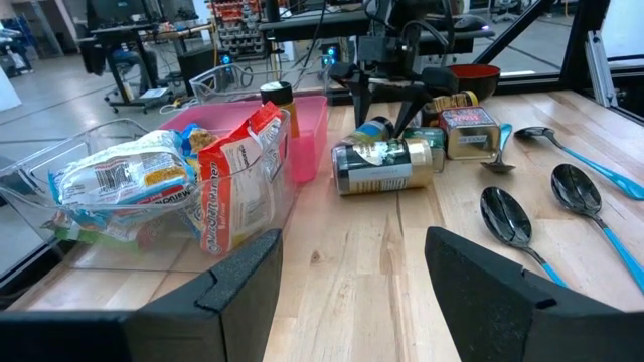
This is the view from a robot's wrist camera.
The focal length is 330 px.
Question: So how far away from us is the spot at pixel (340, 64) in this picture? [metres] A rough figure will do. Answer in JSON.
Answer: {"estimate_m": 0.51}

Question: Tell me the distance from the camera to the spot at pixel (124, 35). [metres] A rough figure will do. Answer in JSON.
Answer: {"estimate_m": 3.59}

Question: What's the range from the camera to the spot at pixel (403, 243)? [metres] A rough figure will do. Answer in JSON.
Answer: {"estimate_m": 0.32}

Question: What's the depth of the spot at pixel (191, 155) in this frame? [metres] A rough figure will do. Answer in JSON.
Answer: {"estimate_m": 0.38}

Question: What is the depth value of the spot at pixel (153, 199)? [metres] A rough figure will do. Answer in JSON.
Answer: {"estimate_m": 0.31}

Question: Is the spot at pixel (36, 161) farther from the camera than the spot at pixel (465, 69)? Answer in JSON.
Answer: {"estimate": false}

